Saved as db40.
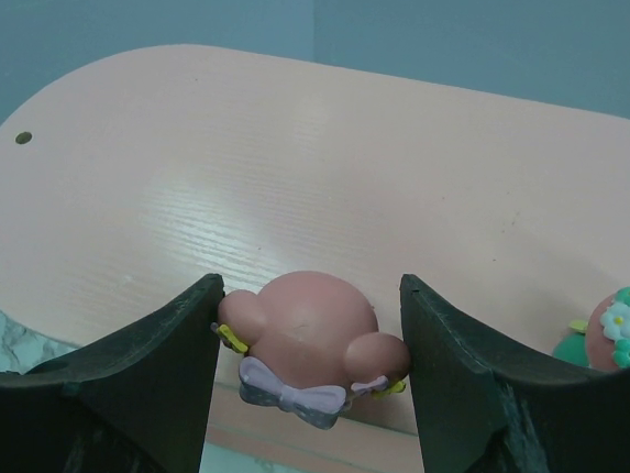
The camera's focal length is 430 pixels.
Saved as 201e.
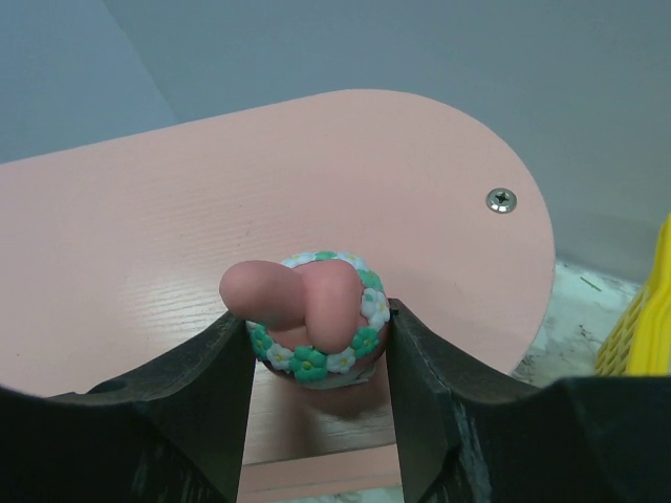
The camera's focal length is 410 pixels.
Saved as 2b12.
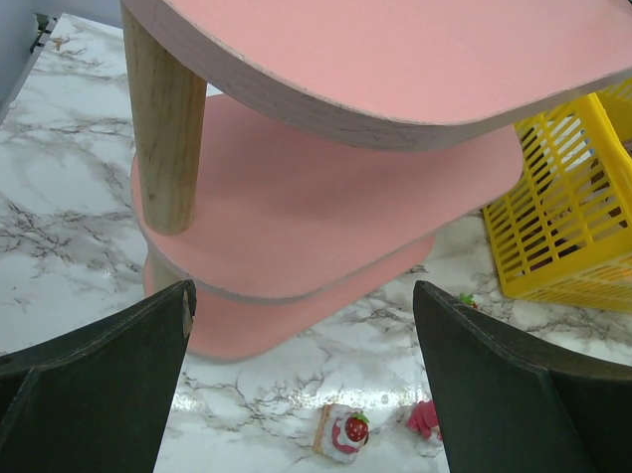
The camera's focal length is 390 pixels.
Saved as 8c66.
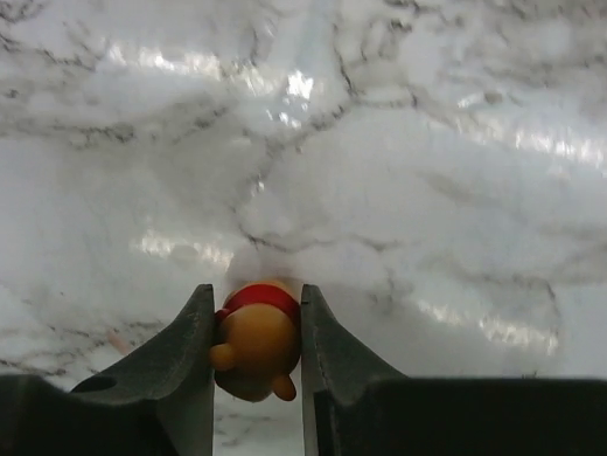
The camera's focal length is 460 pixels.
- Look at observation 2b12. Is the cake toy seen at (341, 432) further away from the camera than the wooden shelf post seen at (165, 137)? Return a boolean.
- True
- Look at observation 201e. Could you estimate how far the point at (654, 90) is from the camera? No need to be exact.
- I'd say 32 cm.
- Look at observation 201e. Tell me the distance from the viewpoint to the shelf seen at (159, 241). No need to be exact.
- It's 20 cm away.
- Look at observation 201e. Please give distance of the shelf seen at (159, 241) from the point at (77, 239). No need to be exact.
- It comes to 5 cm.
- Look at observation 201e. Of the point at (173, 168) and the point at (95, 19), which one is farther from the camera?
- The point at (95, 19) is the farther one.
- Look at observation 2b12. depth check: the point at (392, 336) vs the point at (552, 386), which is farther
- I'd go with the point at (392, 336).
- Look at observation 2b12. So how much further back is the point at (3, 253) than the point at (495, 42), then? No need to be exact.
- That's about 24 cm.
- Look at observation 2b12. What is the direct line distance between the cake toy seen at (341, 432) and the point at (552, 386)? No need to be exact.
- The distance is about 34 cm.
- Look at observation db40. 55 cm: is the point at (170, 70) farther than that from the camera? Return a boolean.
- False
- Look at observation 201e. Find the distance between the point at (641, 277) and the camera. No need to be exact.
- 50 cm.
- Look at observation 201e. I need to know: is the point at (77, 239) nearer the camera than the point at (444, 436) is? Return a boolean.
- False
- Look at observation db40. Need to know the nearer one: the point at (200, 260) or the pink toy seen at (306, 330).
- It looks like the pink toy seen at (306, 330) is nearer.
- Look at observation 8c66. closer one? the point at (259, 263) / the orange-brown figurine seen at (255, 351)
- The orange-brown figurine seen at (255, 351), it seems.
